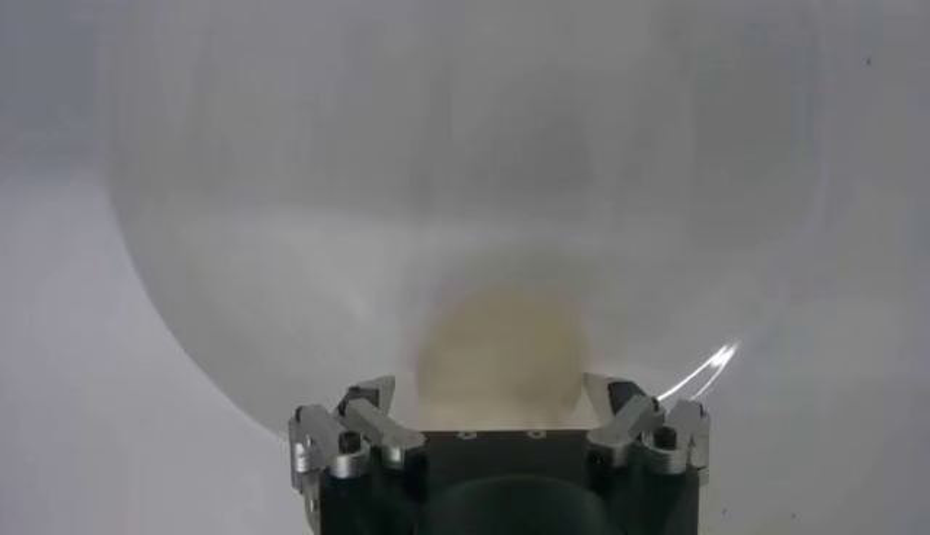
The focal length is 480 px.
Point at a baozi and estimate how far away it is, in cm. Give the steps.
Position in the image: (502, 356)
Opposite edges: (417, 358), (584, 358)
Apparent span = 584 − 417 = 167 px
Real span ≈ 8.4 cm
Distance = focal length × real span / apparent span = 480 × 8.4 / 167 = 24.1 cm
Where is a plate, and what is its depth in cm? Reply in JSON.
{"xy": [292, 220], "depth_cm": 22.4}
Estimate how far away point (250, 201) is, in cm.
22.0
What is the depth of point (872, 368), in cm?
26.0
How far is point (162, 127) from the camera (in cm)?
20.7
